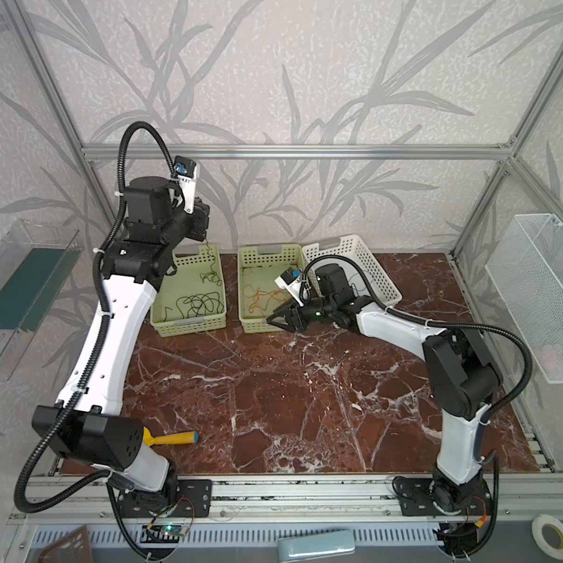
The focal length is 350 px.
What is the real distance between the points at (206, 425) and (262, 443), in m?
0.147
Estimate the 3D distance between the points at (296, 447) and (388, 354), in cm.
36.8
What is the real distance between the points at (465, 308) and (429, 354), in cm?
67.5
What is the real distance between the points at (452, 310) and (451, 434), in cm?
57.4
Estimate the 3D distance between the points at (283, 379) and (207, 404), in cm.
21.0
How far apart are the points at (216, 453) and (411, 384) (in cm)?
53.4
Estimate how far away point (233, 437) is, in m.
0.837
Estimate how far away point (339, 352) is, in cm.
98.9
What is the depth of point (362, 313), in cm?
68.6
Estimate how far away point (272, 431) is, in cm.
84.9
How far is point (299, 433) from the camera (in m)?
0.843
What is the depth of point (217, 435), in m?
0.842
